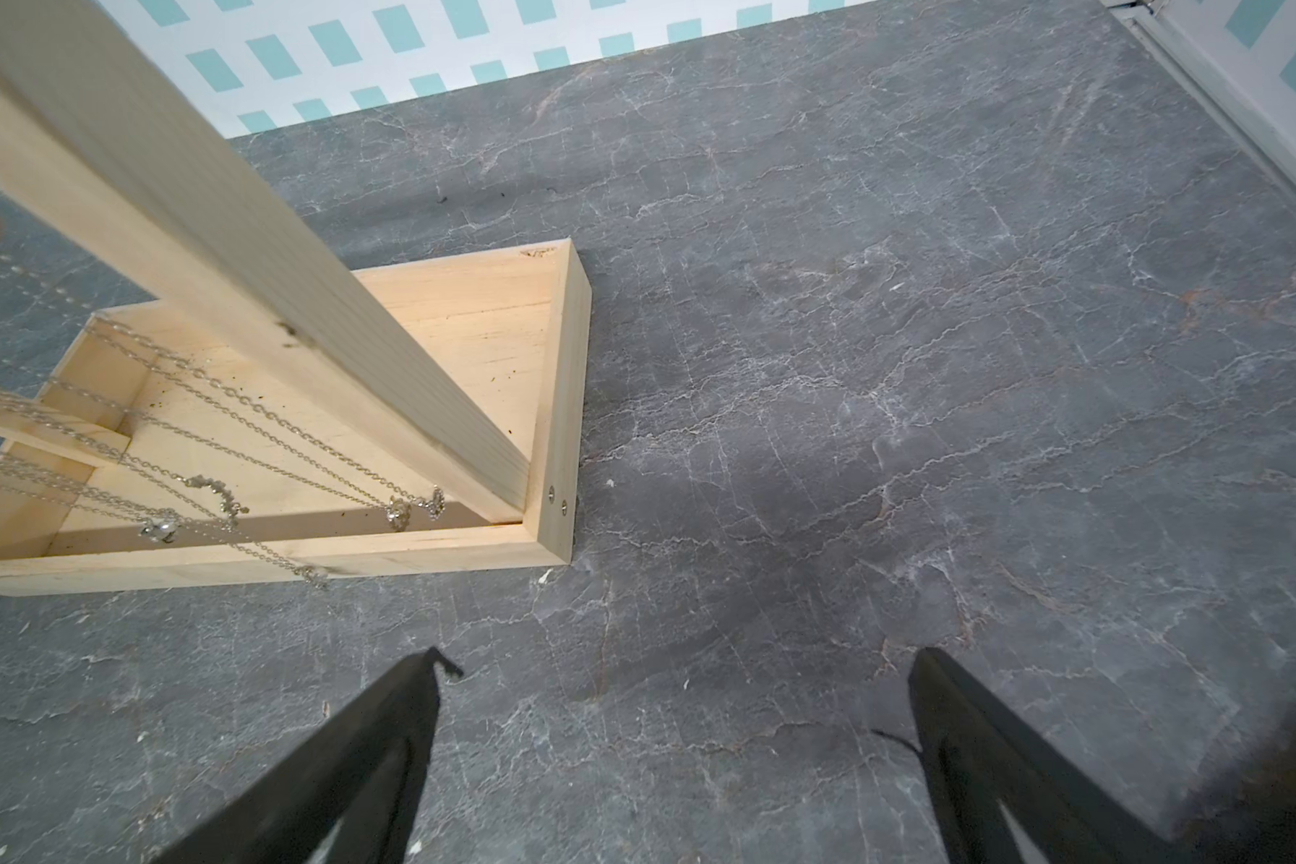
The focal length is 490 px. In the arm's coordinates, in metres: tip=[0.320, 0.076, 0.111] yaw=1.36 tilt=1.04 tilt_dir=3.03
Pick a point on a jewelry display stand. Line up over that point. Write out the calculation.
Jewelry display stand: at (425, 362)
Spot straight below the gripper: (721, 720)
Error right in the image ~ -0.069 m
Error up in the image ~ 0.076 m
Image right, in the arm's axes = (cos(yaw), sin(yaw)) = (cos(1.36), sin(1.36)) = (0.209, 0.978)
Image up, in the arm's axes = (-sin(yaw), cos(yaw)) = (-0.978, 0.209)
Move = error right * image right + error up * image up = -0.069 * (0.209, 0.978) + 0.076 * (-0.978, 0.209) = (-0.089, -0.052) m
Target = tip + move = (0.320, 0.076) + (-0.089, -0.052) = (0.231, 0.024) m
Distance to move = sqrt((-0.089)**2 + (-0.052)**2) = 0.103 m
Lined up before the move (within 0.02 m)? 0.103 >= 0.02, so no
